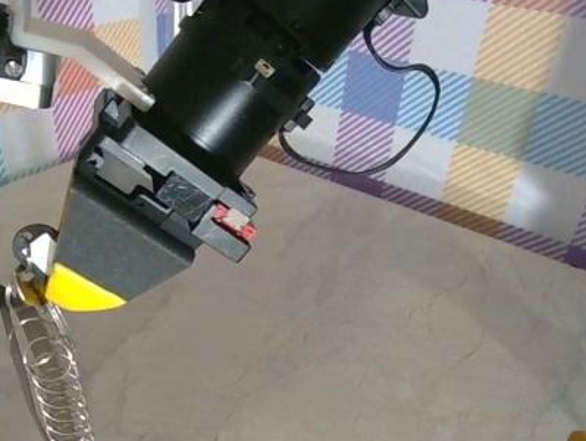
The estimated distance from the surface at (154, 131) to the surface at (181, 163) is 15 millimeters.
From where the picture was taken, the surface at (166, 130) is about 210 millimeters away.
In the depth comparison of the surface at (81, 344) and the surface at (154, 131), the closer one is the surface at (154, 131).
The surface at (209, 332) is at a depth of 516 millimeters.
